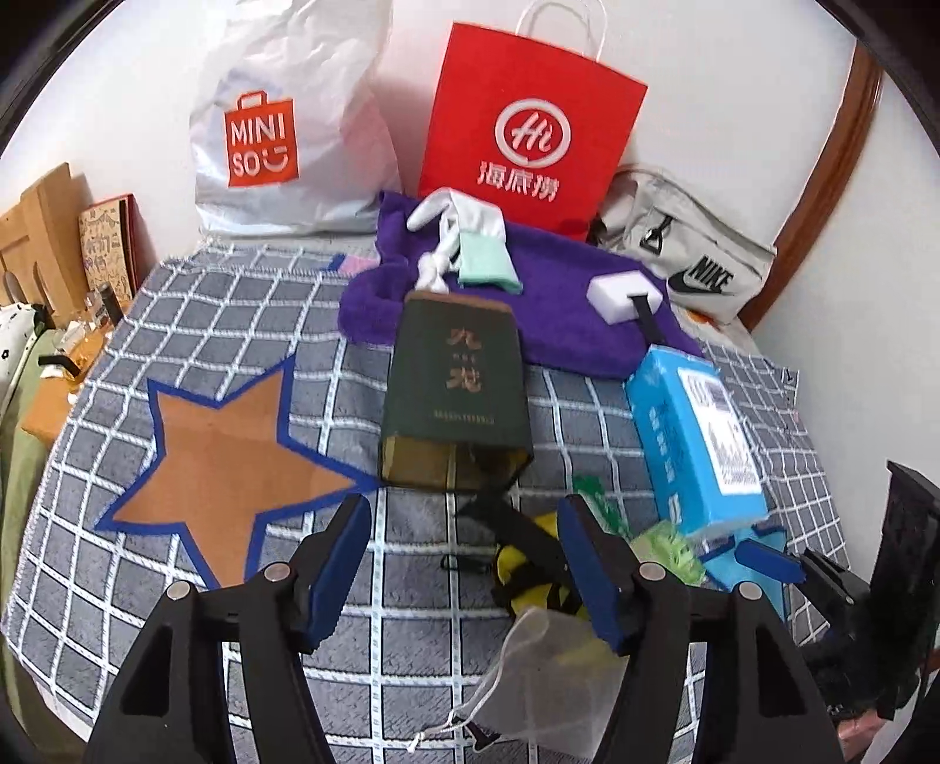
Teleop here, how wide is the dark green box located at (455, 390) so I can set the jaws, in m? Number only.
0.077
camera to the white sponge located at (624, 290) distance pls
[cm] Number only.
36.0
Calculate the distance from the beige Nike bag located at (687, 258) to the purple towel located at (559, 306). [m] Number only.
0.242
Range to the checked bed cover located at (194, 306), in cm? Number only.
25.7
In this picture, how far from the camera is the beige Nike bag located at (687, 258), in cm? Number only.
40.9
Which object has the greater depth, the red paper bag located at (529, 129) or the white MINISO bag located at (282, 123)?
red paper bag
